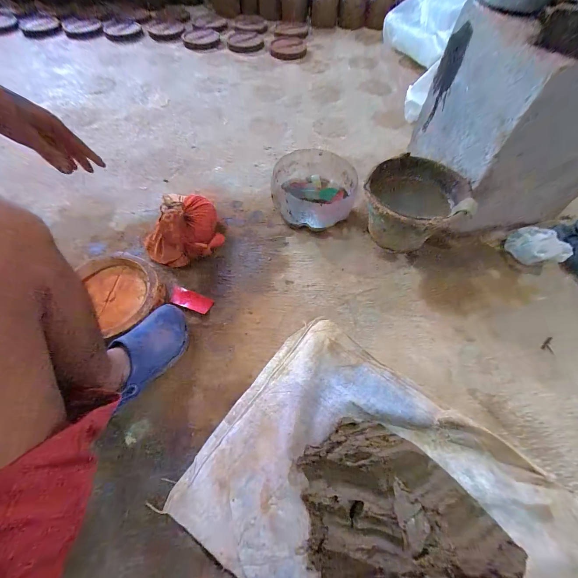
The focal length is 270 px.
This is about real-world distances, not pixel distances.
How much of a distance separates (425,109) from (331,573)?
110.6cm

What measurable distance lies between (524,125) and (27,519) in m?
0.974

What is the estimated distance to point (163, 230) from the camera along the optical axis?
72.2 cm

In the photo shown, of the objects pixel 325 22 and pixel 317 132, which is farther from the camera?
pixel 325 22

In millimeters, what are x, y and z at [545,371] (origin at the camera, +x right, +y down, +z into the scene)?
(568, 183, 605)

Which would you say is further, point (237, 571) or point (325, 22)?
point (325, 22)

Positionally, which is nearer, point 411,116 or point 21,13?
point 411,116

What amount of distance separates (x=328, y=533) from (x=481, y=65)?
3.215 ft

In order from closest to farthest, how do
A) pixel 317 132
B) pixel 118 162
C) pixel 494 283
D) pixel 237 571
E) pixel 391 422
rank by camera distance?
1. pixel 237 571
2. pixel 391 422
3. pixel 494 283
4. pixel 118 162
5. pixel 317 132

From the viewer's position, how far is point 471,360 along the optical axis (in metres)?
0.618

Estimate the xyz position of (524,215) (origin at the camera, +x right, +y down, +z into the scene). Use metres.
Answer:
(0.694, -0.218, 0.806)

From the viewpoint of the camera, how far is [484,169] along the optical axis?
2.133 ft

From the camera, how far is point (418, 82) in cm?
96.1

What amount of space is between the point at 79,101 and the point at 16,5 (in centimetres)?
113.7

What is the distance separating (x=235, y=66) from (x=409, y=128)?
78.2 cm

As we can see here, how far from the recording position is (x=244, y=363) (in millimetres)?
608

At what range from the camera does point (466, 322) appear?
0.665 metres

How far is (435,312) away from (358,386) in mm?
279

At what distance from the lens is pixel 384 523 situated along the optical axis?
0.414 metres

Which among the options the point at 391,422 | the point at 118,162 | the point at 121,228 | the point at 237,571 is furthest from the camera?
the point at 118,162

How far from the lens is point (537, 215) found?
807 millimetres

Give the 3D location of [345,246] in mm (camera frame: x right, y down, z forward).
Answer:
(163, -123, 785)

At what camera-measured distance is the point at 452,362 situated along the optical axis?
618mm
